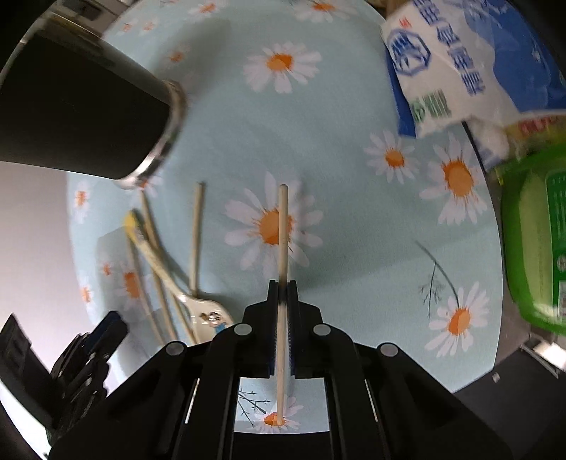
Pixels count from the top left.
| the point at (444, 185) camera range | 0.12 m. |
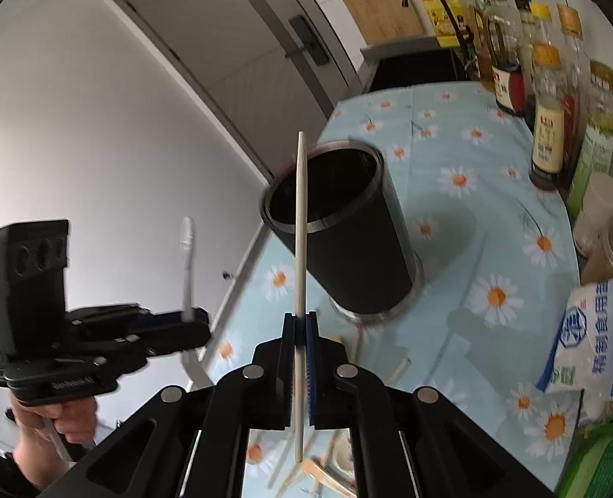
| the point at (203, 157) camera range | 1.48 m. |
